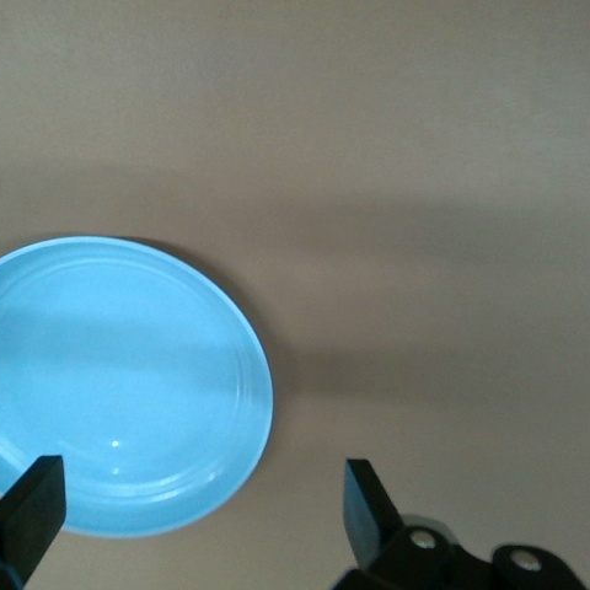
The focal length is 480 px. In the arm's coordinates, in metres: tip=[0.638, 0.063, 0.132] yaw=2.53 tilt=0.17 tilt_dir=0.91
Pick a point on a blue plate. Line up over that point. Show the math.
Blue plate: pixel (94, 350)
Where the gripper would land: (221, 339)
Gap right in the picture ≈ -0.078 m
Gap up in the picture ≈ -0.009 m
Picture right, in the arm's axes = (cos(yaw), sin(yaw)) = (cos(2.53), sin(2.53)) = (-0.819, 0.574)
Picture up, in the arm's axes = (-sin(yaw), cos(yaw)) = (-0.574, -0.819)
Move = gap right × picture right + gap up × picture up = -0.078 × (-0.819, 0.574) + (-0.009) × (-0.574, -0.819) = (0.069, -0.037) m
Goal = tip + move = (0.638, 0.063) + (0.069, -0.037) = (0.707, 0.026) m
Length of the move = √(0.069² + (-0.037)²) = 0.078 m
Lined up before moving (within 0.02 m)? 0.078 ≥ 0.02, so no
